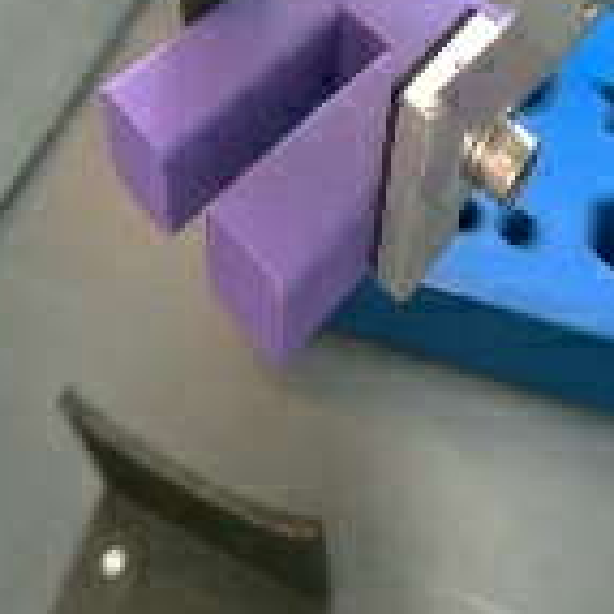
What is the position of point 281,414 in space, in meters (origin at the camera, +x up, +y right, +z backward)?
(-0.042, -0.014, -0.356)

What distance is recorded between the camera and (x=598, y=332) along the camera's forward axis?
0.31 meters

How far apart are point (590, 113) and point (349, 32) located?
269mm

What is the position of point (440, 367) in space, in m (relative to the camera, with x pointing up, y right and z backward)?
(-0.024, 0.071, -0.362)

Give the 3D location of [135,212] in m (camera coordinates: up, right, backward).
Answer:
(0.045, -0.110, -0.422)

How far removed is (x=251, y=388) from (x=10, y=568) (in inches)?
5.45

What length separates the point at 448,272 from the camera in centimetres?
32.7

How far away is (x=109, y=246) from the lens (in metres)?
0.41

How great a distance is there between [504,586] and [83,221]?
292mm

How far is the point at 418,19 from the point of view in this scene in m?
0.14

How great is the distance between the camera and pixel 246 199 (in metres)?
0.11

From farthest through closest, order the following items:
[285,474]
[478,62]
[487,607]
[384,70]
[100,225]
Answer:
[100,225], [285,474], [487,607], [384,70], [478,62]

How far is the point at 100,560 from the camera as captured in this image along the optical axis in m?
0.32

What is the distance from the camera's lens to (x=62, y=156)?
1.468 ft

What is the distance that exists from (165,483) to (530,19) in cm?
23.1

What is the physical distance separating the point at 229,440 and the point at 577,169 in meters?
0.21

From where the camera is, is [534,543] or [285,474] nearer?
[534,543]

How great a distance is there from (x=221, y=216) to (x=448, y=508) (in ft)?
0.81

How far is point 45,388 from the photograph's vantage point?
372 mm

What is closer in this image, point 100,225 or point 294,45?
point 294,45

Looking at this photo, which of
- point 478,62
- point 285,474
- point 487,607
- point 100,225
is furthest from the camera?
point 100,225

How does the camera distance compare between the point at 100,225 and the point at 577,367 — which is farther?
the point at 100,225

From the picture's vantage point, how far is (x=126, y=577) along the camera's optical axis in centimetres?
31.6
